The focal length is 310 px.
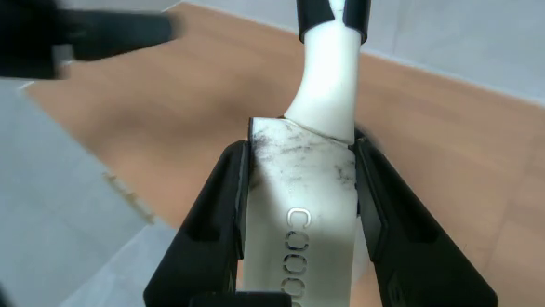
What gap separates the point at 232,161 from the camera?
10.9 centimetres

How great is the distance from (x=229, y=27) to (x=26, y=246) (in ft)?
3.25

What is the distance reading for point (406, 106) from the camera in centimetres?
62.0

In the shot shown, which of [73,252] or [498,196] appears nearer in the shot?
[498,196]

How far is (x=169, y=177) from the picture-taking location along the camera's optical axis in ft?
1.93

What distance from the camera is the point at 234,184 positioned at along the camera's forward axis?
98 millimetres

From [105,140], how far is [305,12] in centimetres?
68.7

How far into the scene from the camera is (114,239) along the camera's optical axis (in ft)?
4.21

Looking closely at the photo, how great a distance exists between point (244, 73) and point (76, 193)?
76.3 centimetres

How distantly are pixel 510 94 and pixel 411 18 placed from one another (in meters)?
0.24

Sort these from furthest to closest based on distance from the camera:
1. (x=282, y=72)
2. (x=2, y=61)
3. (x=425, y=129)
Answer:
(x=282, y=72) → (x=425, y=129) → (x=2, y=61)

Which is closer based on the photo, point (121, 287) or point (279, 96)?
point (279, 96)

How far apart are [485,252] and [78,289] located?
59.32 inches

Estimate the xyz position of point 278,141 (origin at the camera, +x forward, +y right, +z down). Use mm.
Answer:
(120, 2, -5)

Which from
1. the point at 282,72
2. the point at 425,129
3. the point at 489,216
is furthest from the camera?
the point at 282,72

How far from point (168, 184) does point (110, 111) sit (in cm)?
33.1

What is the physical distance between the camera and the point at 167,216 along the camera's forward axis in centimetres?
52.5

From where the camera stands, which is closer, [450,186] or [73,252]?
[450,186]

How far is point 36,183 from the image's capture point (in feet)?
3.21

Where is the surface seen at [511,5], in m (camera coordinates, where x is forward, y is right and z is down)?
(0.500, 0.394, -0.245)

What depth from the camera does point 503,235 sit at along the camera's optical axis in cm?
42.0

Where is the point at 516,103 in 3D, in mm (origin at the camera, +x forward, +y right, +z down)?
(583, 473, -96)

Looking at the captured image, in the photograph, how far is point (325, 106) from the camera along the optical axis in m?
0.12
